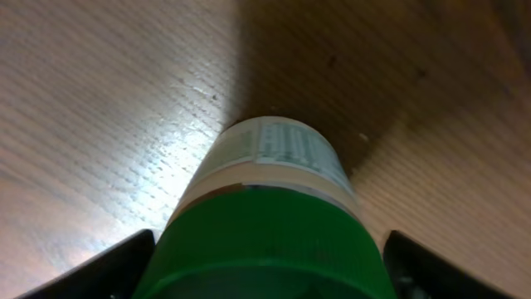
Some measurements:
fingertips to the round green lid at x=264, y=243 - 4.0 cm.
